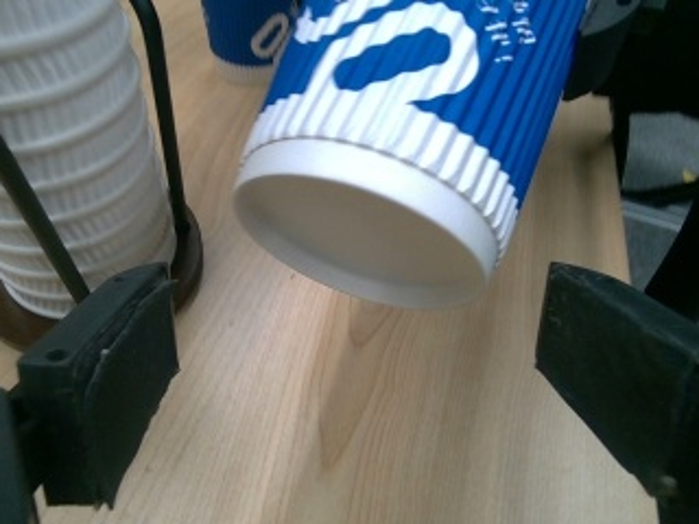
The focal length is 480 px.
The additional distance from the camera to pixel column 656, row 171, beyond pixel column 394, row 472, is 132.6 cm.
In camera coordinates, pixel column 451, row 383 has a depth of 21.8 cm.
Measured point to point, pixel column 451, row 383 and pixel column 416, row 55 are 15.7 cm apart.
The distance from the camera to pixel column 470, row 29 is 10.0 cm.
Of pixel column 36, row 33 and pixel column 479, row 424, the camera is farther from pixel column 479, row 424.
